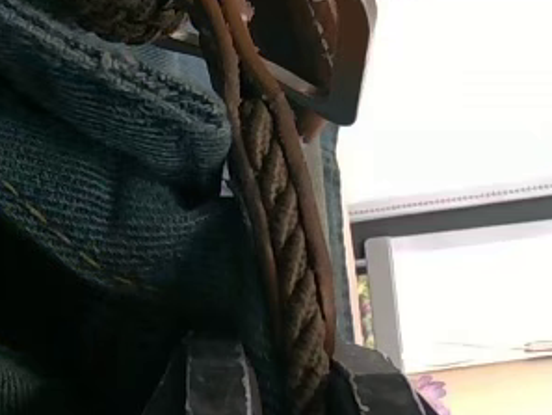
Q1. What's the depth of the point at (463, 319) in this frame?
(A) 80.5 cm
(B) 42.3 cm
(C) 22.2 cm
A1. (A)

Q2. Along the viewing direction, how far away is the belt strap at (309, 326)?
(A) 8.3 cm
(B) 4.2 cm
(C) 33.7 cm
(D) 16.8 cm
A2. (A)

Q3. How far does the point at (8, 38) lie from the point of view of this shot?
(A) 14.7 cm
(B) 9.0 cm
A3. (B)

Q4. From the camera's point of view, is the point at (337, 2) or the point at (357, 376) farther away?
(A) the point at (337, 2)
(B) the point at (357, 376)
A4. (A)

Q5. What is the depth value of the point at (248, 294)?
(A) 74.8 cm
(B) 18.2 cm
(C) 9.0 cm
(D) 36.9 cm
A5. (C)

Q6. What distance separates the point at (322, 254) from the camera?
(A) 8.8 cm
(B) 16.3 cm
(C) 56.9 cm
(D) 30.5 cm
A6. (A)

